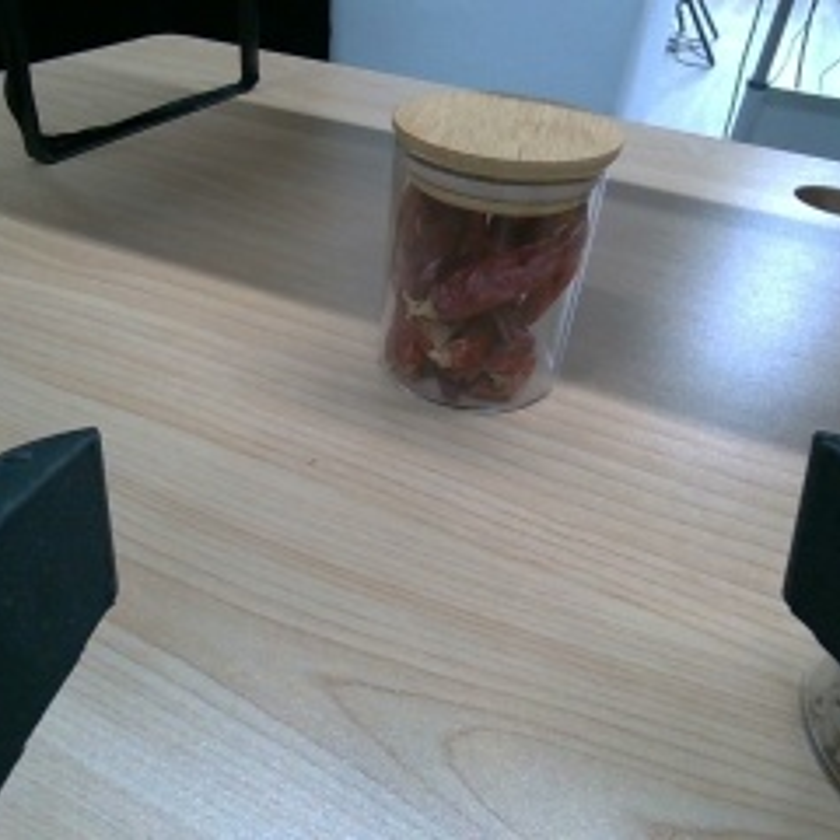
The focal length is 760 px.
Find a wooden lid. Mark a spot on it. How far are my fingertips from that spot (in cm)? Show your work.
Where the fingertips would meet: at (440, 479), depth: about 11.2 cm
Wooden lid: at (488, 134), depth: about 21.9 cm
Ahead = object depth - fingertip depth = 21.9 - 11.2 = 10.7 cm
Right of the fingertips: about 2.3 cm
Down from the fingertips: about -9.2 cm
Straight-line distance = sqrt(ahead^2 + right^2 + down^2) = sqrt(10.7^2 + 2.3^2 + (-9.2)^2) = 14.3 cm
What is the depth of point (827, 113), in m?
1.637
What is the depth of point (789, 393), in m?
0.279
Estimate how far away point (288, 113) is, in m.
0.499
